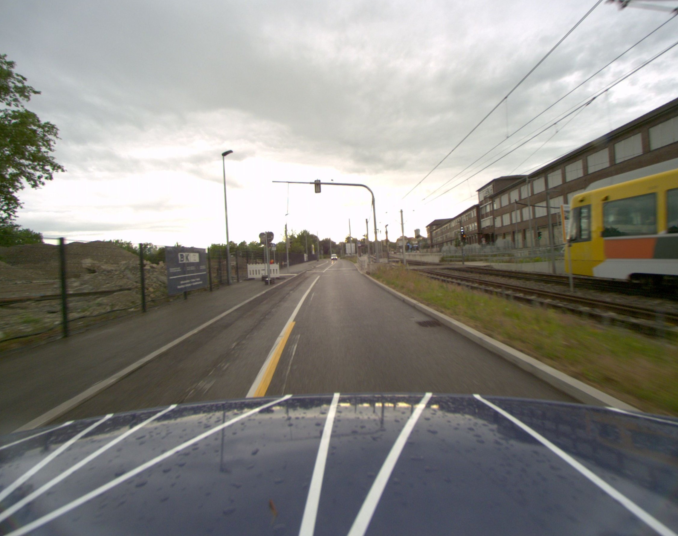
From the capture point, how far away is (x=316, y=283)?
16356mm

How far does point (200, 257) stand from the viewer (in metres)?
12.1

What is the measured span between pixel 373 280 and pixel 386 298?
6.18 m

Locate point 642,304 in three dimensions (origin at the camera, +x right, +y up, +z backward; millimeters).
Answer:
(8942, -1079, -8137)

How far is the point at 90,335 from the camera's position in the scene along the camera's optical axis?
6.32 metres

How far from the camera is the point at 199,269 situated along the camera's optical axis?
12.0 metres

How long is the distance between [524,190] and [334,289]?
5797 cm

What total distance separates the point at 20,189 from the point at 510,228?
7677cm

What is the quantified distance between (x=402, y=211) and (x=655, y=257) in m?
29.9

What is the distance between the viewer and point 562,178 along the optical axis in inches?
1734

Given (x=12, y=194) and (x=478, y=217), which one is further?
(x=478, y=217)

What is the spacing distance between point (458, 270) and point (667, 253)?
15642mm

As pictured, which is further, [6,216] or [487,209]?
[487,209]

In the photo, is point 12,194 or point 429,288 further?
point 12,194

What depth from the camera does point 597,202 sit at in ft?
29.8

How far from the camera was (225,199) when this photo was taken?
1636 centimetres

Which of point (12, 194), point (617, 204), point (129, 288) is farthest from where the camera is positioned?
point (12, 194)

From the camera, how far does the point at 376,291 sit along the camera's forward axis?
1243 cm

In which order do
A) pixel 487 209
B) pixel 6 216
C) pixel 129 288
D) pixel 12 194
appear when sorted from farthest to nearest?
pixel 487 209
pixel 6 216
pixel 12 194
pixel 129 288

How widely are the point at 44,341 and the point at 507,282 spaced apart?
17.8 metres

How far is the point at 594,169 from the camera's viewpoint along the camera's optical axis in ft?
124

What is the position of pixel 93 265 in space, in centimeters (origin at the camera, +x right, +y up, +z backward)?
(-2238, 22, -2460)

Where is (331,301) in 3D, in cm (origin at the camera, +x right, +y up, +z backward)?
(-29, -119, -982)
